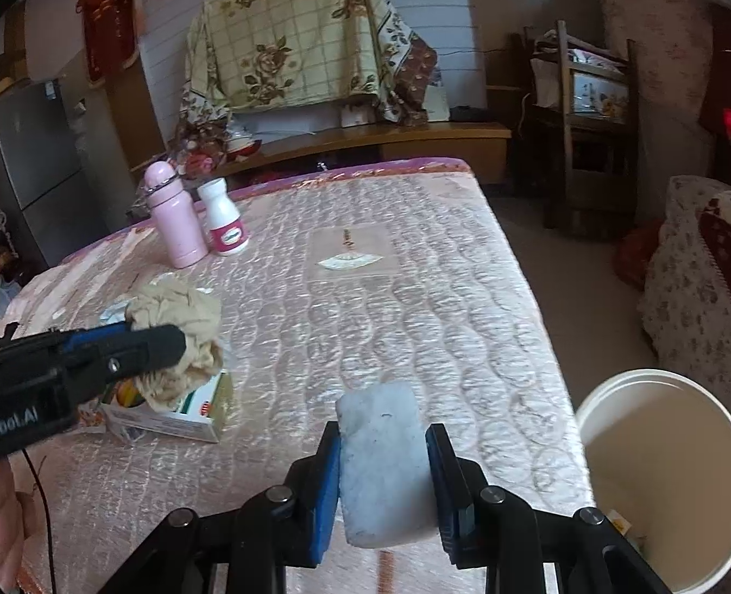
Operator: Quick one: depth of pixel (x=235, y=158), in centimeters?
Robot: 140 centimeters.
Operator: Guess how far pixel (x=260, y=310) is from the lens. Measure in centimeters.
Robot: 33 centimeters.
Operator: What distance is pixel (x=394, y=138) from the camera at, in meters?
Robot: 1.28 meters.
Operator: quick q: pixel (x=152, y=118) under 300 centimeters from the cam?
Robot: Yes.
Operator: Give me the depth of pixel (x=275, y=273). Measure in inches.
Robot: 15 inches.
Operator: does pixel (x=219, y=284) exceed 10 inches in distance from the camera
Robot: Yes.
